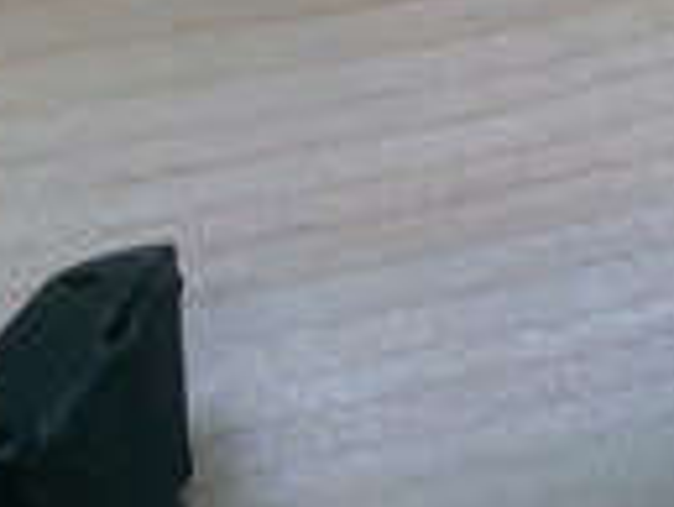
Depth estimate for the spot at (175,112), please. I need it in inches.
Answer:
5.0 in
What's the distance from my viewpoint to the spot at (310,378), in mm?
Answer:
109 mm
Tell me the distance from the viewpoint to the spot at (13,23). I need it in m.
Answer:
0.135 m
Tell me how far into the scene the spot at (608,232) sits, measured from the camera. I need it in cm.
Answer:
11.7 cm
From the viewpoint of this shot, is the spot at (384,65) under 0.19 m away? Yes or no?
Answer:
yes
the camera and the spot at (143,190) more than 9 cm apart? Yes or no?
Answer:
yes
